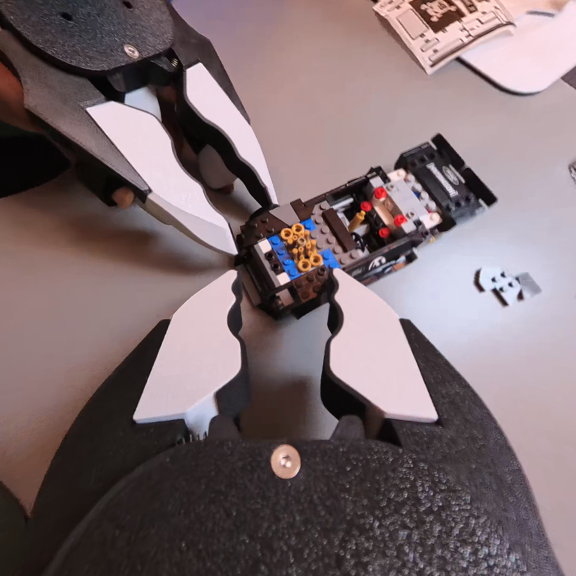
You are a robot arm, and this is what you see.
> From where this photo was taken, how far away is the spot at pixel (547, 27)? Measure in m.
0.247 m
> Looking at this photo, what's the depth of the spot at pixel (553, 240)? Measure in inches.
7.4 in
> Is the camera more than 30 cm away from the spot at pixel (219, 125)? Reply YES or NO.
NO
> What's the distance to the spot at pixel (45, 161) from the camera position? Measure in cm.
19.3 cm
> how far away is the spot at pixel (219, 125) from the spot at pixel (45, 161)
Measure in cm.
15.9 cm
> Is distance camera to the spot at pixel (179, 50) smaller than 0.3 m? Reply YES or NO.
YES
